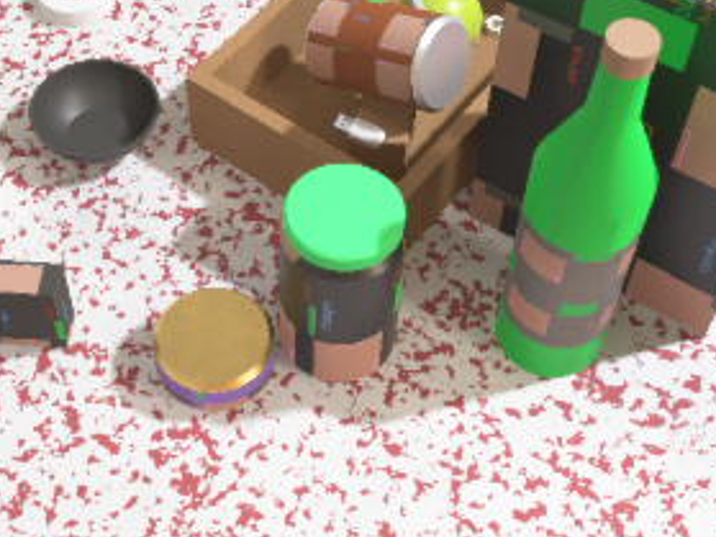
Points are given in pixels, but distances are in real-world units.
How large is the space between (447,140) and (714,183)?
203 mm

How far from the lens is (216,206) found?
1035 millimetres

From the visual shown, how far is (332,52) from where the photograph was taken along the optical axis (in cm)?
101.4

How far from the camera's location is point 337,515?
895 mm

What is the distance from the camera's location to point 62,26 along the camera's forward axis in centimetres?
113.8

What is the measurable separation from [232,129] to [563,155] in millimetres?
311

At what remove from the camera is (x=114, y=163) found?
3.463 ft

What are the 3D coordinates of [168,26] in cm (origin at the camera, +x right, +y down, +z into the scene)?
(-16.4, -20.8, 114.3)

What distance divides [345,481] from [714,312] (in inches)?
11.29

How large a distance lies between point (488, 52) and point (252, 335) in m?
0.358

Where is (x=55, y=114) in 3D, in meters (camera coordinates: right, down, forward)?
(-0.244, -0.124, 1.065)

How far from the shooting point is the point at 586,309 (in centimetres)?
89.1

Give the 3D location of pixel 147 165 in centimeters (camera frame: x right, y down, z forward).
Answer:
(-16.7, -8.1, 105.5)

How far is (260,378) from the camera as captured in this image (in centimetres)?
92.5

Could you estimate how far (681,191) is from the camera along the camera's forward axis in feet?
2.923

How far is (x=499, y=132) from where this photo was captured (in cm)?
94.9
